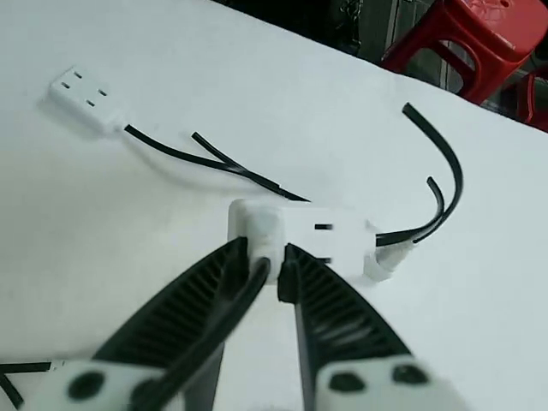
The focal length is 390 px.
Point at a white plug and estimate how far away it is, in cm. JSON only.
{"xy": [77, 92], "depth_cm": 28.1}
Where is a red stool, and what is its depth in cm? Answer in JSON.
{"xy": [499, 32], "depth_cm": 80.1}
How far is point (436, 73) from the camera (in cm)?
112.5
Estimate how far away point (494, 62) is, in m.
0.82
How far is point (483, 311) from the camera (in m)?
0.31
